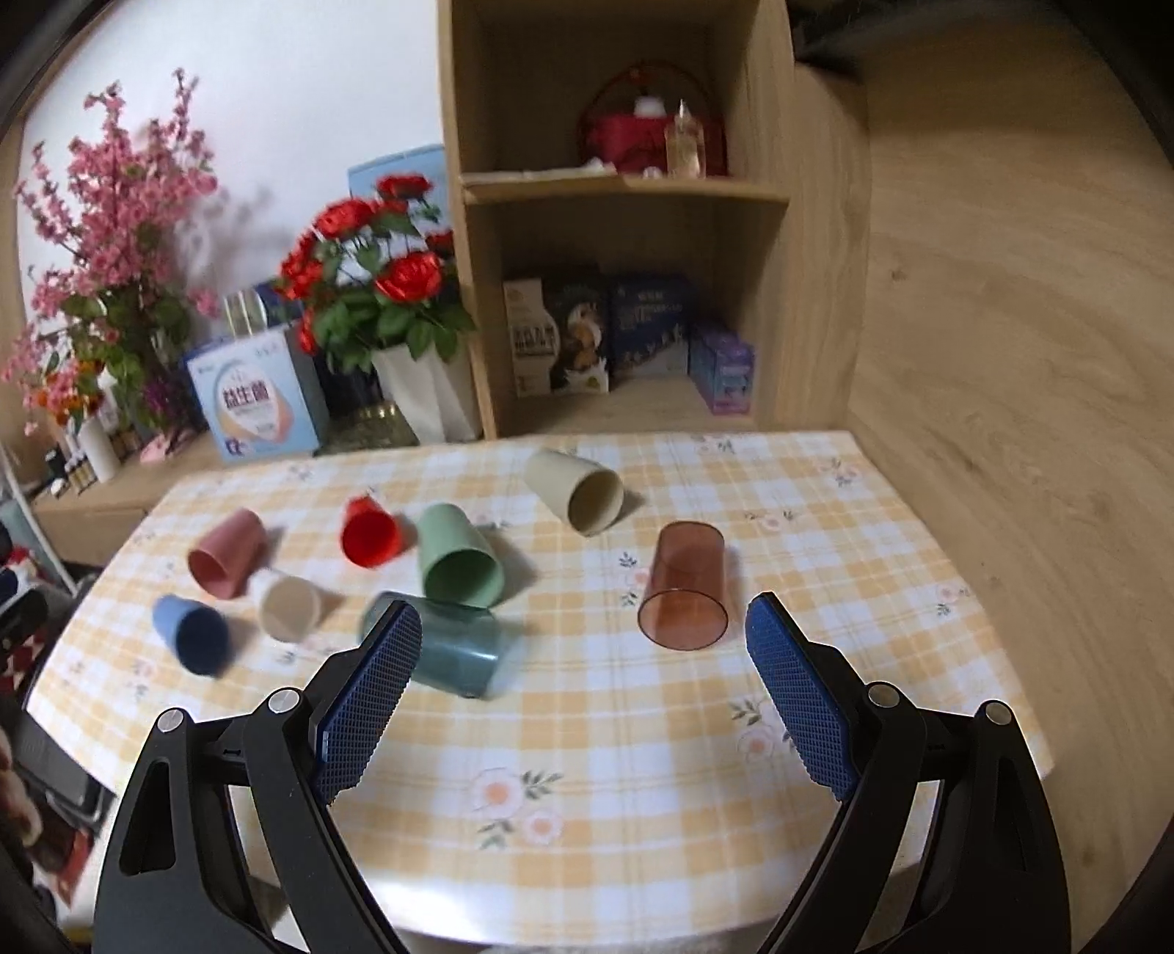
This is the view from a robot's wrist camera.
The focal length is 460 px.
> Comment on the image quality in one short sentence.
The picture is fairly bright but slightly soft and blurry, with wide-angle distortion and dark corners.
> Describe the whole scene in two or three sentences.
A black gripper with blue textured pads reaches over a table where cups of various colours lie on their sides on a checked, floral cloth. Behind the table is a wooden shelf unit holding boxes, a bottle and a red item. To the left are pink and red flowers and a light blue box against a white wall.
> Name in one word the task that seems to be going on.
Grasping
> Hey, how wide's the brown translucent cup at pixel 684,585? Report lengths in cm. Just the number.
5.7
